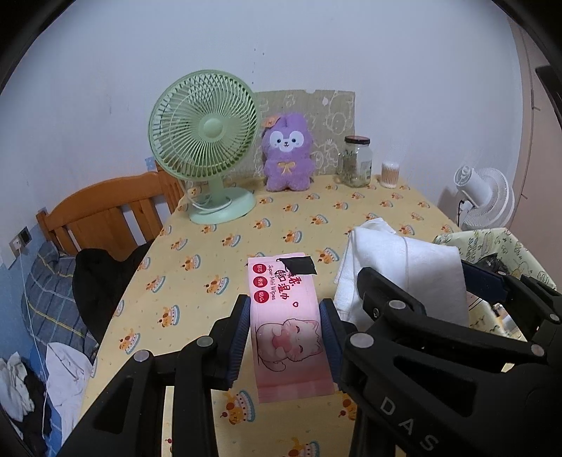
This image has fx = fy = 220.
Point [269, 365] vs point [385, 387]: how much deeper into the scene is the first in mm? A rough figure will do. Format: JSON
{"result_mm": 52}
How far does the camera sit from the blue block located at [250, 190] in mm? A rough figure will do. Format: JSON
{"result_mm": null}
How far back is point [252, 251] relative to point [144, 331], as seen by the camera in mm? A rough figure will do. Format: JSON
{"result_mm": 133}
